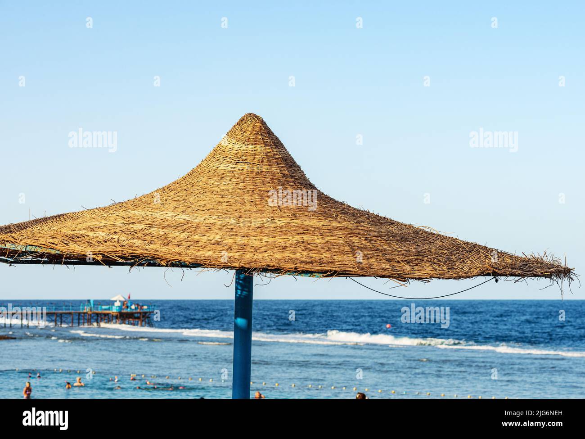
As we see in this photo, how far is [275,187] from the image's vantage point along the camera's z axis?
5.46 m

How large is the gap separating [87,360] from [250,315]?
2374 cm

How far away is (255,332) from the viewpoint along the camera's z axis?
44.6 meters

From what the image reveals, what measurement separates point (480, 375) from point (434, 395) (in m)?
5.57

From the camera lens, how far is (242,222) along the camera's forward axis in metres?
4.84

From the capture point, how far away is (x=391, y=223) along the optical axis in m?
5.78

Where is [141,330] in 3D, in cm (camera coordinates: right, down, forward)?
(-1099, 804, 4488)

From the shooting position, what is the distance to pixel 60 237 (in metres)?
4.56

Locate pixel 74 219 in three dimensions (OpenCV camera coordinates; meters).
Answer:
(-1.88, 0.00, 5.33)

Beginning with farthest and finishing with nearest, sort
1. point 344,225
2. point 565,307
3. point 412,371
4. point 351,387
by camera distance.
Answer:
1. point 565,307
2. point 412,371
3. point 351,387
4. point 344,225

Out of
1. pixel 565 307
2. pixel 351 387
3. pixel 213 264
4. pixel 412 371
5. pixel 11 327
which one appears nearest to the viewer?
pixel 213 264

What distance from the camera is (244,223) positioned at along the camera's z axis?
483 cm

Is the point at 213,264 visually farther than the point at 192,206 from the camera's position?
No

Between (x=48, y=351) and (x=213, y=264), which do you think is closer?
(x=213, y=264)

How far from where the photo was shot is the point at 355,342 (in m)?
36.8

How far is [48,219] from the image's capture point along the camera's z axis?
5453 millimetres

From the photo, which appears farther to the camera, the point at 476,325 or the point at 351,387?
the point at 476,325

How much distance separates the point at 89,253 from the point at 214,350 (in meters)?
29.2

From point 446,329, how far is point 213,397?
31.0 m

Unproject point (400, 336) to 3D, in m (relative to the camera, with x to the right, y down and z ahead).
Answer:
(7.13, 7.74, 40.88)

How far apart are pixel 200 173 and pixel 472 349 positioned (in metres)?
31.2

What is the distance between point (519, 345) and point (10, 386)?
2897 cm

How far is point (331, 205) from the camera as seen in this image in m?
5.52
